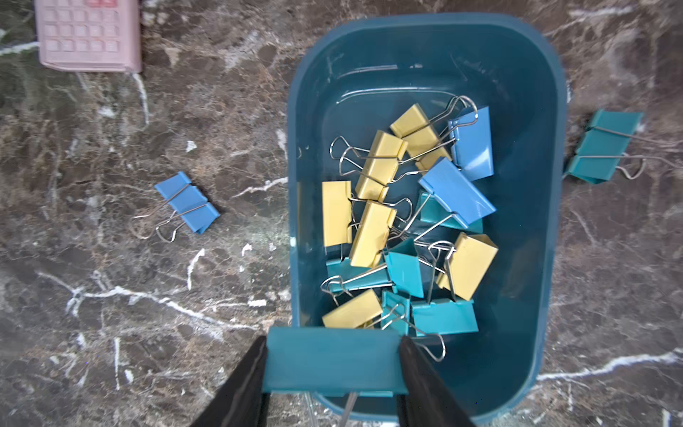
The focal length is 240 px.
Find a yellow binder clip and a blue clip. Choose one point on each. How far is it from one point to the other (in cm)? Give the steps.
Yellow binder clip: at (378, 214), depth ≈ 19.2 cm
Blue clip: at (470, 150), depth ≈ 18.2 cm
Gap across the image ≈ 8.2 cm
Depth gap = 19.2 − 18.2 = 1.0 cm
Total distance = √(gap across the image² + depth gap²) = √(8.2² + 1.0²) = 8.3 cm
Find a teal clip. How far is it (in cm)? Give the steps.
Location: (444, 316)
Edges: (413, 319), (474, 314)
Apparent span = √((474 − 413)² + (319 − 314)²) = 61 px
Physical span ≈ 5.0 cm
Distance = focal length × physical span ÷ apparent span = 240 × 5.0 ÷ 61 = 19.7 cm
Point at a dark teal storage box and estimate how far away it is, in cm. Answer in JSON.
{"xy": [385, 64], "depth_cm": 17.3}
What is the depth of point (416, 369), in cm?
7.6
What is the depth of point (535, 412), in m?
0.231
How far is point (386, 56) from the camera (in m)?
0.163
